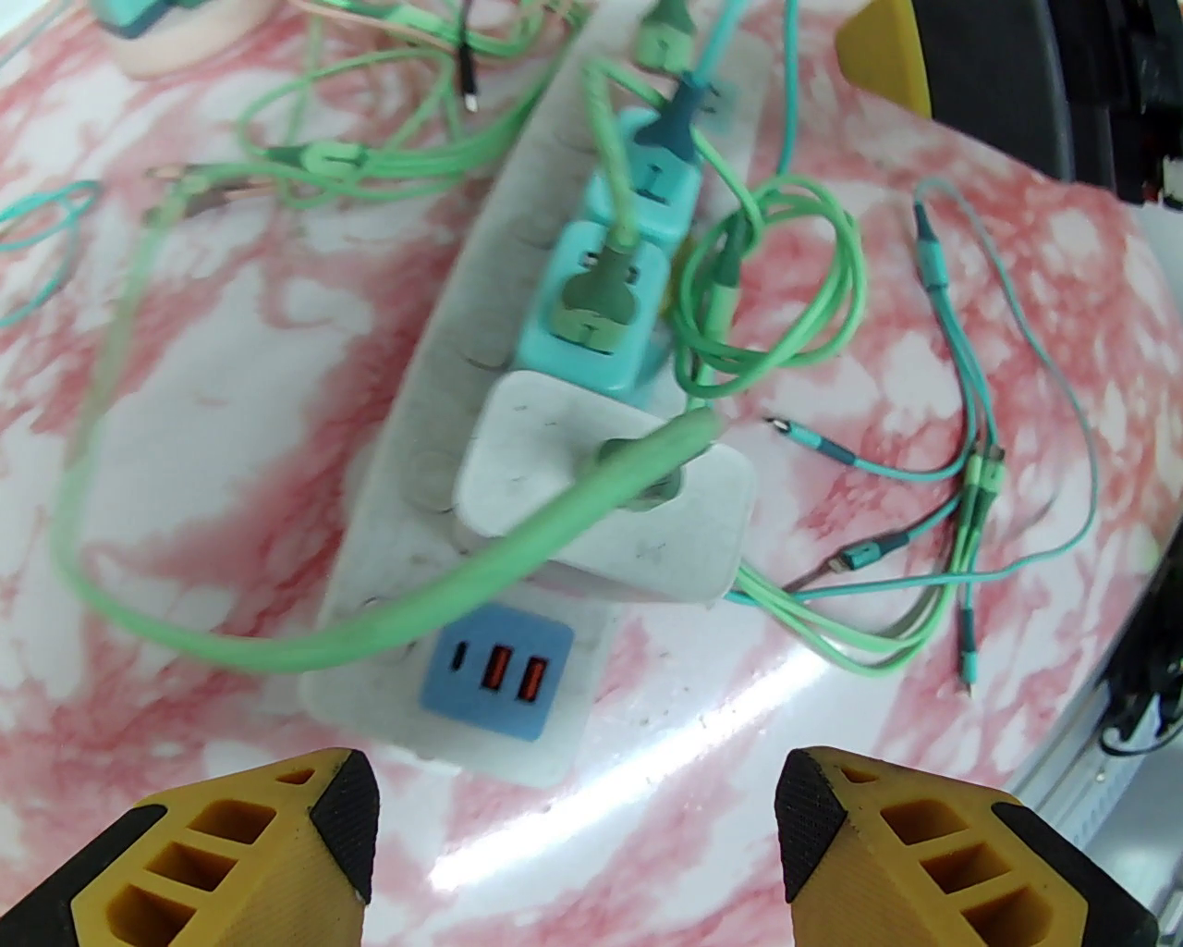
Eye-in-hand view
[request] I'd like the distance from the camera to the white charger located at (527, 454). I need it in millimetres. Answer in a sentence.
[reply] The range from the camera to the white charger located at (527, 454) is 110mm.
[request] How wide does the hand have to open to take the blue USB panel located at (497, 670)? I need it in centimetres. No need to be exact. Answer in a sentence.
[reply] From the image, the width of the blue USB panel located at (497, 670) is estimated at 3cm.
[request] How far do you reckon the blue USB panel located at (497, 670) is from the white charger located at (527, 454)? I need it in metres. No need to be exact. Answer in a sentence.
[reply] Taking depth into account, the blue USB panel located at (497, 670) and the white charger located at (527, 454) are 0.07m apart.
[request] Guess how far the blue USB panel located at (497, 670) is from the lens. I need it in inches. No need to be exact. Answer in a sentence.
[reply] The camera sees the blue USB panel located at (497, 670) at a depth of 6in.
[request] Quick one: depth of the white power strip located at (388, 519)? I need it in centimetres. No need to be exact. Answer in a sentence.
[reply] From where the picture was taken, the white power strip located at (388, 519) is about 16cm away.
